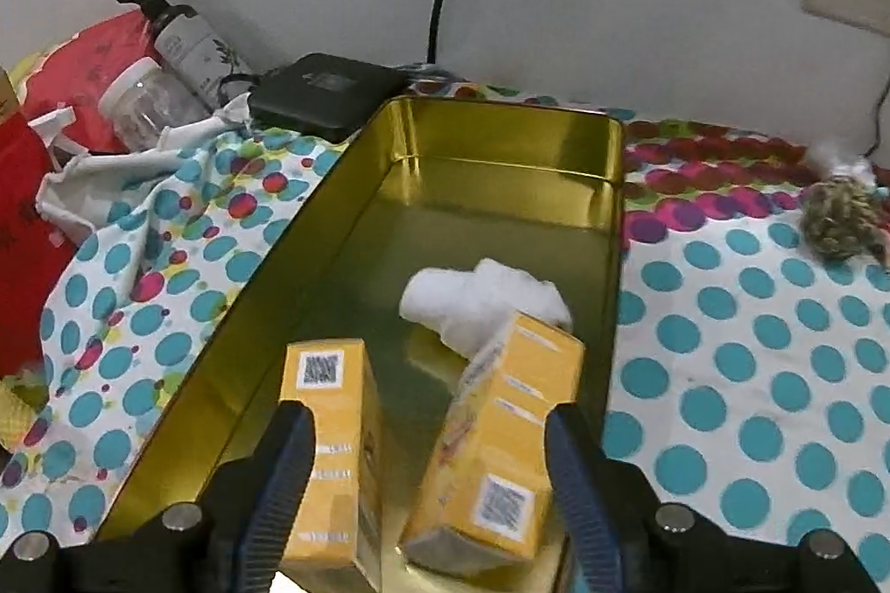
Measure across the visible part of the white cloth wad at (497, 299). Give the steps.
True size ~ 6.3 cm
Endpoints: (415, 324), (553, 283)
Size in pixels = sqrt((553 - 415)**2 + (324 - 283)**2) = 144 px
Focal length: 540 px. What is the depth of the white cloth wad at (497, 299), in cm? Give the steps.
Depth = focal length * true size / size in pixels = 540 * 6.3 / 144 = 23.6 cm
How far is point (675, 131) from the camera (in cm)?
38.1
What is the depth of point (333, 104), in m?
0.410
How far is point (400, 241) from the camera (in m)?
0.312
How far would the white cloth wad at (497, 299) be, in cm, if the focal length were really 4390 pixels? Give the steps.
Depth = focal length * true size / size in pixels = 4390 * 6.3 / 144 = 192.1 cm
